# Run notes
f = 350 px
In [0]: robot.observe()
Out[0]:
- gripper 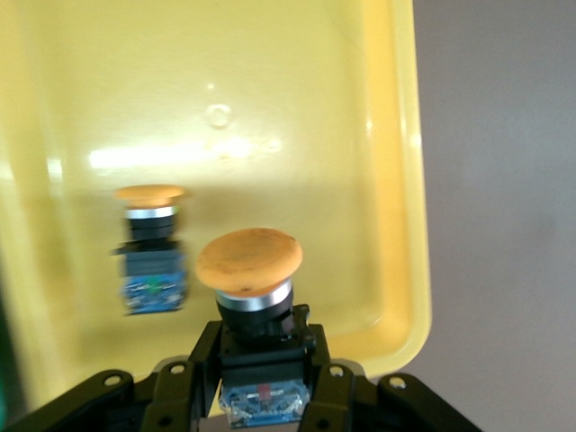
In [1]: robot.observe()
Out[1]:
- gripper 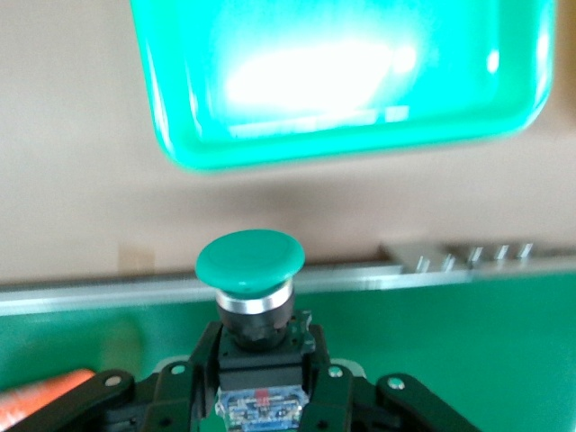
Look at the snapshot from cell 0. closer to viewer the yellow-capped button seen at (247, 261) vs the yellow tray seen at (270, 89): The yellow-capped button.
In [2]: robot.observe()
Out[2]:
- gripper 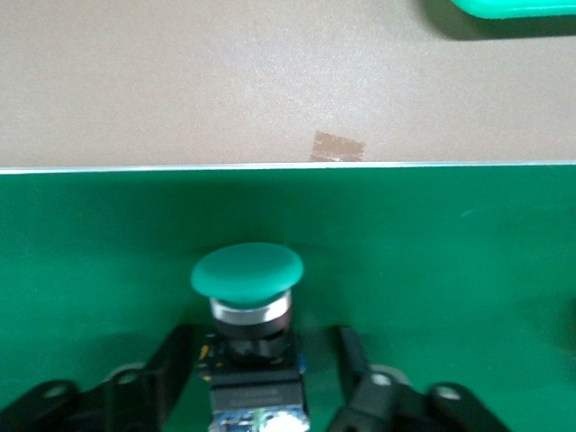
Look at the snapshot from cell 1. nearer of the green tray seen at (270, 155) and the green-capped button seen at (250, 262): The green-capped button.
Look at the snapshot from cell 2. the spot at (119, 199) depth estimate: 131 mm.
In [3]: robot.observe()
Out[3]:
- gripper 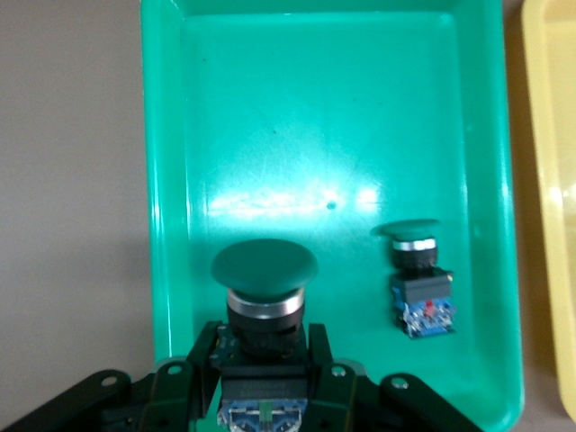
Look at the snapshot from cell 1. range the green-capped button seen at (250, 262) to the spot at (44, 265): 241 mm.
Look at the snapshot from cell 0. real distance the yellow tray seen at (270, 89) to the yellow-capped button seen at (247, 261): 153 mm.
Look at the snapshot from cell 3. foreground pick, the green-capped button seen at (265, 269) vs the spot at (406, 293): The green-capped button seen at (265, 269).
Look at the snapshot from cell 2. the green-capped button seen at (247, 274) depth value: 118 mm.
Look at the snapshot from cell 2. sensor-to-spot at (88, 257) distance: 135 mm.
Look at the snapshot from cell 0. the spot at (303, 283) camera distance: 263 mm.
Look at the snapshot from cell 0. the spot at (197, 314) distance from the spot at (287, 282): 143 mm.
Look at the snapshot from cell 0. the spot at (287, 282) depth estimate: 132 mm.
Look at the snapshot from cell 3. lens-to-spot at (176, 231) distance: 246 mm.
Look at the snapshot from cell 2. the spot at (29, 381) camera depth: 145 mm.
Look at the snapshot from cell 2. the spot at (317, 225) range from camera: 136 mm.
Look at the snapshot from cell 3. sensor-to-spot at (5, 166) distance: 251 mm.
